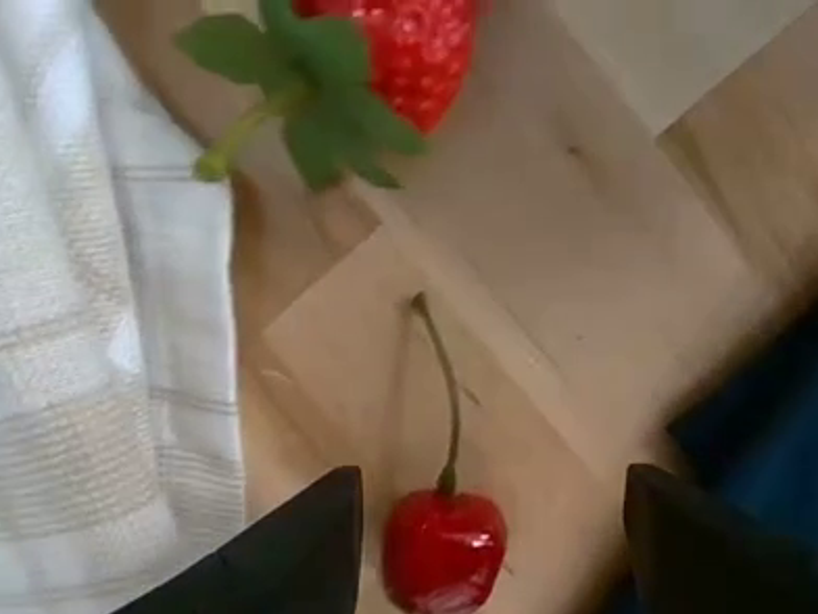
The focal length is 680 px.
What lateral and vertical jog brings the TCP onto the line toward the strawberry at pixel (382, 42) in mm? 18 mm left, then 65 mm up
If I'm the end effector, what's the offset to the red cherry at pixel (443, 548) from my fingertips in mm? 10 mm left, then 10 mm down, then 0 mm back
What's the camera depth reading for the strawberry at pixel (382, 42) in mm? approx. 85 mm
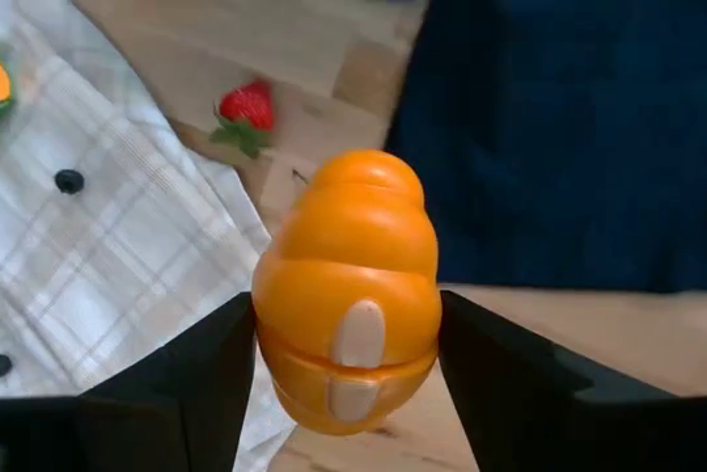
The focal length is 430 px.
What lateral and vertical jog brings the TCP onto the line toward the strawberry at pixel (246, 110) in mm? 45 mm left, then 39 mm up
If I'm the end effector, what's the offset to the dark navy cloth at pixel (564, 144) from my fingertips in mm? 127 mm right, then 21 mm up, then 138 mm forward
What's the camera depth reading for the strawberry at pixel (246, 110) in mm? approx. 228 mm
